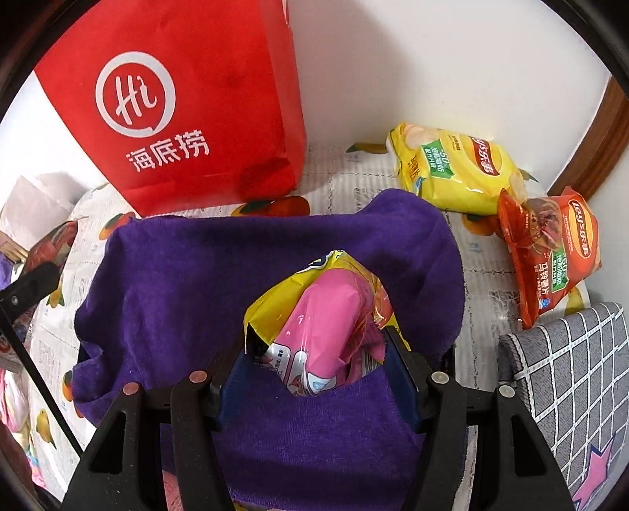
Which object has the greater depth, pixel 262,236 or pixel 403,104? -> pixel 403,104
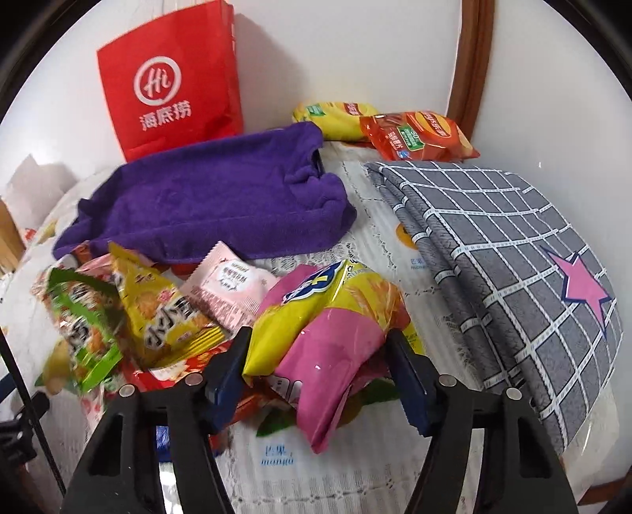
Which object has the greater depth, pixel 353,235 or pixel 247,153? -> pixel 247,153
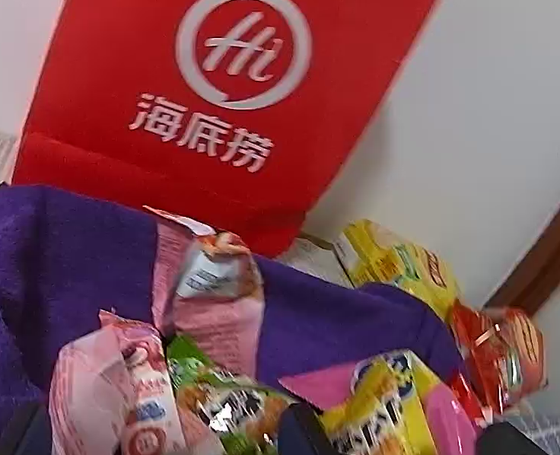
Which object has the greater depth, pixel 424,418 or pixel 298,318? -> pixel 298,318
